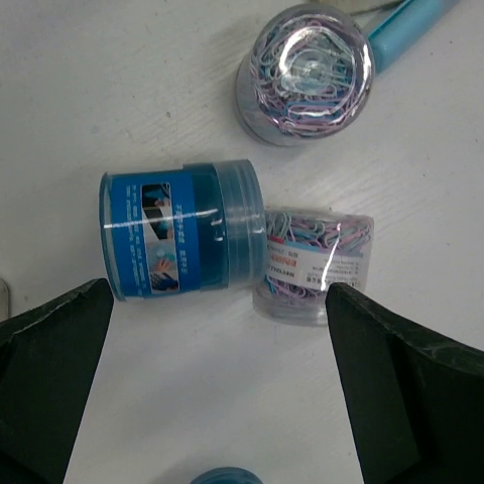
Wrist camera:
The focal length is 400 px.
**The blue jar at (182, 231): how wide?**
7.1 cm

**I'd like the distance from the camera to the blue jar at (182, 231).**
16.7 cm

